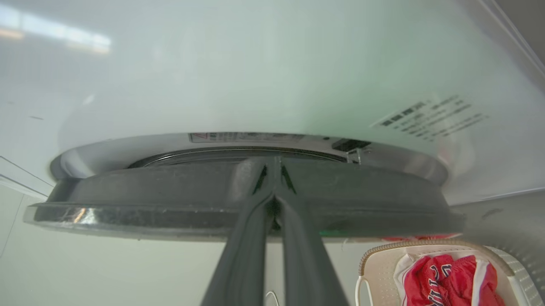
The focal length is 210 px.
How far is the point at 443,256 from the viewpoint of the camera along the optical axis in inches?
17.46

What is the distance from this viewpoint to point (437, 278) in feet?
1.43

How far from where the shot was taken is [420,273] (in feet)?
1.55

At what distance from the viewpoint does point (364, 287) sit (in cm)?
51.6

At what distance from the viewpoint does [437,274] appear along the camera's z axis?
1.447 feet

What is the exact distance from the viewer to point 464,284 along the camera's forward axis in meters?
0.38

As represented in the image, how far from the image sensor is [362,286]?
51.5 centimetres

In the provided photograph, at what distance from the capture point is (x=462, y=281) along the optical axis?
390mm

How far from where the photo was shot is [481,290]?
1.205 ft
